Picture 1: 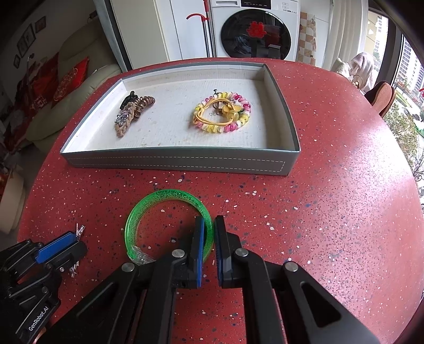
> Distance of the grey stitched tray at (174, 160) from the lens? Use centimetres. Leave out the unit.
14.4
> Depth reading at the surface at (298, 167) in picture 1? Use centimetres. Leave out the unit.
14.8
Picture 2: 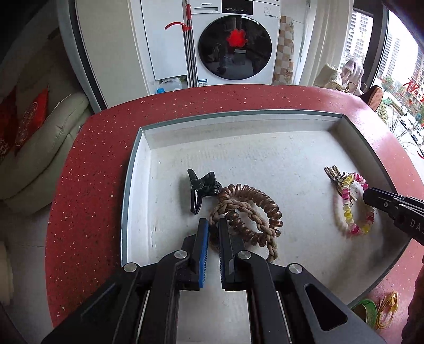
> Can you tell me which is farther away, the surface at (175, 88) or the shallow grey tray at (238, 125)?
surface at (175, 88)
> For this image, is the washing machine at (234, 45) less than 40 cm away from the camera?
No
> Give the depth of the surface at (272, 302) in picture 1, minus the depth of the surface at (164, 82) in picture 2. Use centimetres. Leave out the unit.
-90.4
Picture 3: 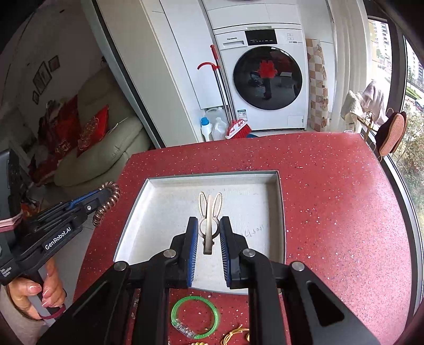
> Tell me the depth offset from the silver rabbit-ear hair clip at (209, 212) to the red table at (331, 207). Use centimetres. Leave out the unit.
10.3
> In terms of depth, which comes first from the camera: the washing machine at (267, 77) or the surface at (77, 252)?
washing machine at (267, 77)
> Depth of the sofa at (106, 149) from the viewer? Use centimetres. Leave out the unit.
84.6
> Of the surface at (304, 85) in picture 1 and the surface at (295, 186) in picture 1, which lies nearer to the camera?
surface at (295, 186) in picture 1
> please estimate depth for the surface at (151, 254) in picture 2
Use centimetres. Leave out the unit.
12.2
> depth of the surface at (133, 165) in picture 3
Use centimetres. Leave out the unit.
50.3
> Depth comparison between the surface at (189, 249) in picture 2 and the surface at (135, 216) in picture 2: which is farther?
surface at (135, 216) in picture 2
